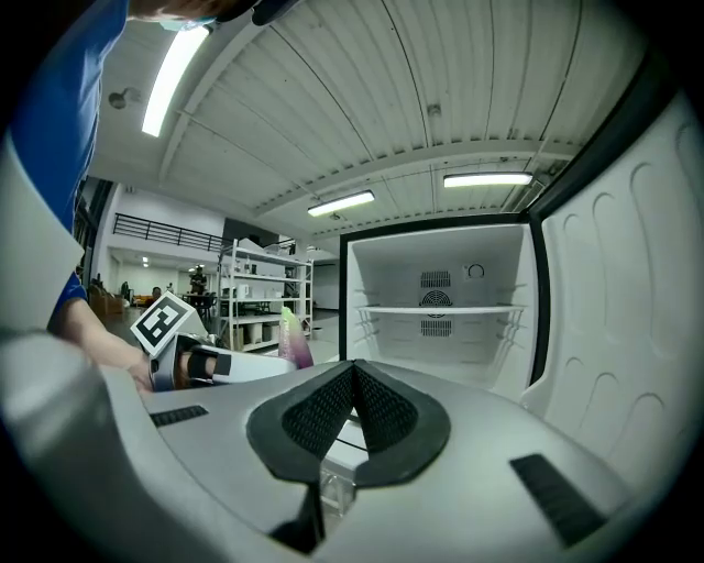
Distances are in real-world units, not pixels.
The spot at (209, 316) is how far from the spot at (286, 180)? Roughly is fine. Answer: 4.1 m
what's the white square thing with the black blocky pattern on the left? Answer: It's a fiducial marker, like an ArUco tag.
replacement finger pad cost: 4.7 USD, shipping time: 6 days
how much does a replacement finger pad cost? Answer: 4.7 USD
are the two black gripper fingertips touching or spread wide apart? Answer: touching at the tips
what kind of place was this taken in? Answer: A large indoor workshop or warehouse-like space with a white ceiling and strip lights.
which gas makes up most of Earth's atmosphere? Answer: nitrogen
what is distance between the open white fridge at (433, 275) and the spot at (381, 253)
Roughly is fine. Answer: 0.2 m
